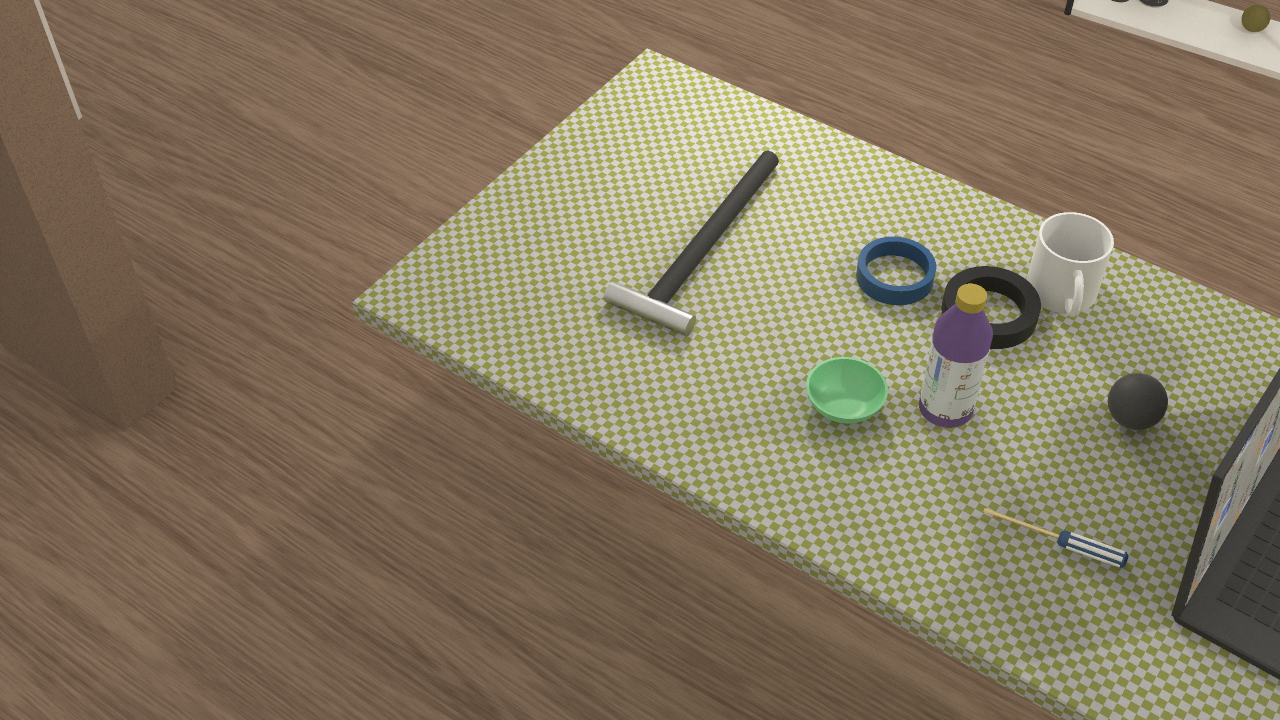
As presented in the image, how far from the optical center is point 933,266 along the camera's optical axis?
1752mm

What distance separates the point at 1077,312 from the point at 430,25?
1.89 m

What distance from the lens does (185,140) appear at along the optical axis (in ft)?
9.59

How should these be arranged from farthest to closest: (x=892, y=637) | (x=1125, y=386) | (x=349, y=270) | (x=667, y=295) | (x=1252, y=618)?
1. (x=349, y=270)
2. (x=892, y=637)
3. (x=667, y=295)
4. (x=1125, y=386)
5. (x=1252, y=618)

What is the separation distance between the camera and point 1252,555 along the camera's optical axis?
58.65 inches

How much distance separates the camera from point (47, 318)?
231.5 cm

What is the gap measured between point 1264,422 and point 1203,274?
4.473 ft

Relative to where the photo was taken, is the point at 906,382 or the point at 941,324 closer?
the point at 941,324

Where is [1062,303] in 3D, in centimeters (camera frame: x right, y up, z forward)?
(49.5, 6.6, 172.1)

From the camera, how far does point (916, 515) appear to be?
1.54 m

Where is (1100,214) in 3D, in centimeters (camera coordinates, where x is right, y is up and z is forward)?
(86.5, 27.3, 276.1)

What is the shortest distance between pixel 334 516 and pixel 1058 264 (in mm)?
1203

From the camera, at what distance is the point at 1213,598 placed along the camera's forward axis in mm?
1458

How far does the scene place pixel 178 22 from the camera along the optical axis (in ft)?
10.45

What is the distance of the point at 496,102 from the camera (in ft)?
9.83

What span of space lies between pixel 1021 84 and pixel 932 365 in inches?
64.16

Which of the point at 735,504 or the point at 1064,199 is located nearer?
the point at 735,504
